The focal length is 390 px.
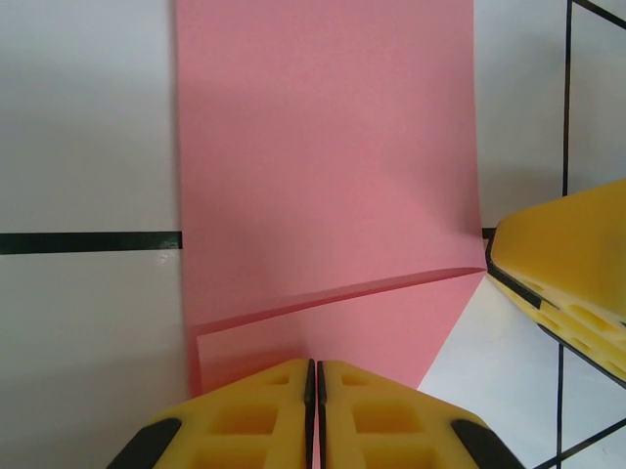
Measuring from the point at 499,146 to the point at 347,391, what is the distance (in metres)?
0.112

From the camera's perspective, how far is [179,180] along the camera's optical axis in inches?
3.41

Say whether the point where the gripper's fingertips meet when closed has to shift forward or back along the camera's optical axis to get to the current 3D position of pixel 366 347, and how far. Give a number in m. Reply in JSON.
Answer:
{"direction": "forward", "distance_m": 0.021}

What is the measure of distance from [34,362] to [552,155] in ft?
0.607

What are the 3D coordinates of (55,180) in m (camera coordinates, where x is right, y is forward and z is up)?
(-0.050, 0.075, 0.011)

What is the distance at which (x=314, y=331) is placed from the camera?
0.345 ft

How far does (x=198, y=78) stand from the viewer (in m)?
0.088

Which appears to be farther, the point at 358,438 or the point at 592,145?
the point at 592,145

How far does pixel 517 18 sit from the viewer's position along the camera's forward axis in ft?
0.477

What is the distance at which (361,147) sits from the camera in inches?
4.37

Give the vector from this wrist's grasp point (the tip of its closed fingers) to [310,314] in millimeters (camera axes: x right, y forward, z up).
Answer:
(-2, 11, 13)

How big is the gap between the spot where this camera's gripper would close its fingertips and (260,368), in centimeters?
1.5

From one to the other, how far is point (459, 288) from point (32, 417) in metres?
0.122

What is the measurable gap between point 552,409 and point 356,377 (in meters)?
0.134

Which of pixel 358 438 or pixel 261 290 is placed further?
pixel 261 290

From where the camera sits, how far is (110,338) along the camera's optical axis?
0.265 ft

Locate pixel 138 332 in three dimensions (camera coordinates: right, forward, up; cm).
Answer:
(-3.8, 8.4, -2.1)

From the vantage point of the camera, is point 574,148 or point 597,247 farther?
point 574,148

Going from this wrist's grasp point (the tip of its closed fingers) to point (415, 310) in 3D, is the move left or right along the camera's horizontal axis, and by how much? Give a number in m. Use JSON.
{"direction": "right", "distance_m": 0.032}

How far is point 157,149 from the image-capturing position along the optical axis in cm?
8.4

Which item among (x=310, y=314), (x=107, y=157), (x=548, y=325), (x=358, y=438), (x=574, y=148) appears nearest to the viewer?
(x=358, y=438)

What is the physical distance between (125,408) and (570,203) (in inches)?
4.48

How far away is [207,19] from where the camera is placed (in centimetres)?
8.9

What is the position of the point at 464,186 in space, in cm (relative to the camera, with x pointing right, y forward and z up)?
(5.3, 13.3, 1.8)

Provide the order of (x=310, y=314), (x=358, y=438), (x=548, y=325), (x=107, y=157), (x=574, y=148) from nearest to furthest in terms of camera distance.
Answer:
(x=358, y=438) < (x=107, y=157) < (x=310, y=314) < (x=548, y=325) < (x=574, y=148)

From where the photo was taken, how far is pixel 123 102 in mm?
81
